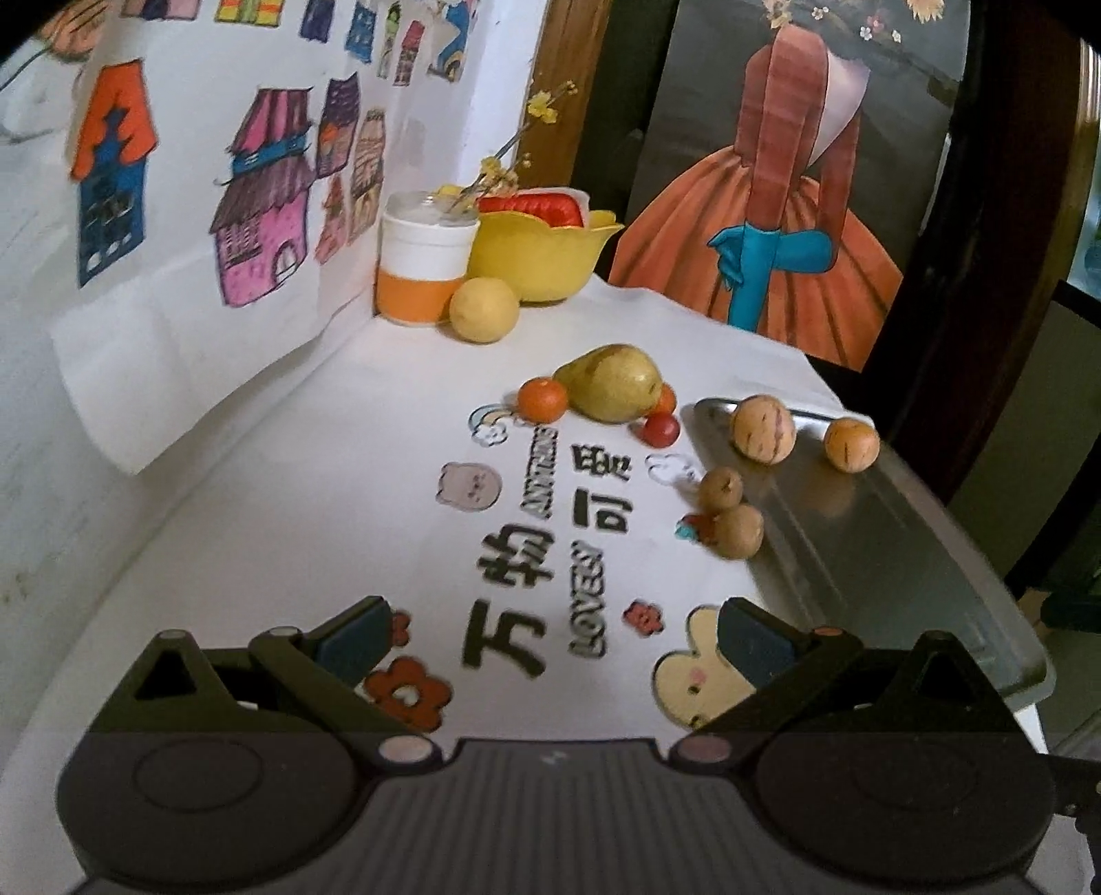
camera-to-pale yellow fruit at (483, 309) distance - 39 cm.
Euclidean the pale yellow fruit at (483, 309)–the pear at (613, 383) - 14 cm.
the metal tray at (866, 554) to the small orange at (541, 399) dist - 23 cm.
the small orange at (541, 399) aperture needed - 3 cm.
